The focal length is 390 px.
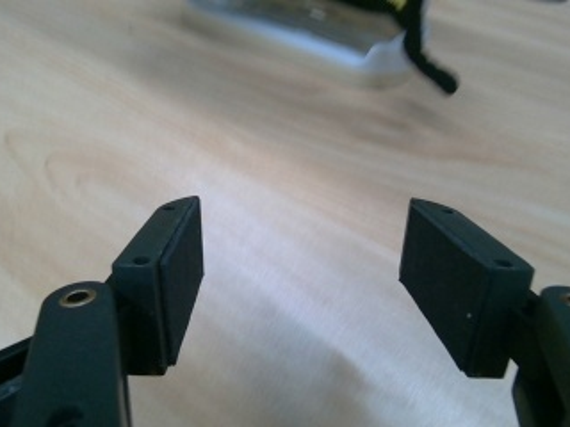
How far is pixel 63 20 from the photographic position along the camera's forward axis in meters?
0.251

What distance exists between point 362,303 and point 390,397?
0.032m

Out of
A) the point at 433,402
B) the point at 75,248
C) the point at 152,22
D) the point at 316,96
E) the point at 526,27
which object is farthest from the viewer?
the point at 526,27

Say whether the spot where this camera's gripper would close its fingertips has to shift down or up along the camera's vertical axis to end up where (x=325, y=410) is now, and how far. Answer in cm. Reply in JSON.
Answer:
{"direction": "down", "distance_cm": 5.2}

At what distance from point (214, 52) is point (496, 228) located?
0.185 metres

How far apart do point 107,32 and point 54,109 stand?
0.270 feet

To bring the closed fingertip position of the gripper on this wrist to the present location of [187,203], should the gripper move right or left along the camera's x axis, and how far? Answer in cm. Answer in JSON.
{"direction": "left", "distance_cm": 2.9}

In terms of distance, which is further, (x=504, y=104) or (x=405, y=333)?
(x=504, y=104)

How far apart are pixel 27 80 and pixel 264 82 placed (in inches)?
5.14

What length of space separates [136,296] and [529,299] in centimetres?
7.3

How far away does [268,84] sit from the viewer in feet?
0.722

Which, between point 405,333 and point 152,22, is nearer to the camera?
point 405,333

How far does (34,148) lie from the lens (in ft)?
0.573

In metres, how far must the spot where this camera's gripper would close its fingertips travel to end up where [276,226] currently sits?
0.045

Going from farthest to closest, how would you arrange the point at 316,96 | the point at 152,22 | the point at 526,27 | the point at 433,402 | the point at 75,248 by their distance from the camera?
the point at 526,27 > the point at 152,22 > the point at 316,96 > the point at 75,248 > the point at 433,402

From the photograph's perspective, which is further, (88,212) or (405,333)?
(88,212)

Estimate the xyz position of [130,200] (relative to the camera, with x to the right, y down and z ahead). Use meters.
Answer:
(-0.065, -0.006, 0.160)

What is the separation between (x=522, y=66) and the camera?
0.835 feet

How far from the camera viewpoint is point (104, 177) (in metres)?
0.167

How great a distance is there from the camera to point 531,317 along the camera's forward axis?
7.1 cm

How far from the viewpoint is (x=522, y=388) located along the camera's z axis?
67mm

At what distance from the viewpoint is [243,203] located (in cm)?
16.3

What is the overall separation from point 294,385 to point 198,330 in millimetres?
36

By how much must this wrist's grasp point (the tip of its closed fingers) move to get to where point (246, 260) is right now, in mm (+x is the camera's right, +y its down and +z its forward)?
(-19, 11, 33)

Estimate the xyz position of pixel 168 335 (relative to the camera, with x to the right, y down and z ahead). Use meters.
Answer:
(-0.021, 0.022, 0.070)

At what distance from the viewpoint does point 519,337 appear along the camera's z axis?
7.0 cm

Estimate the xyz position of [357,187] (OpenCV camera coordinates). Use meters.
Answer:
(0.032, -0.012, 0.174)
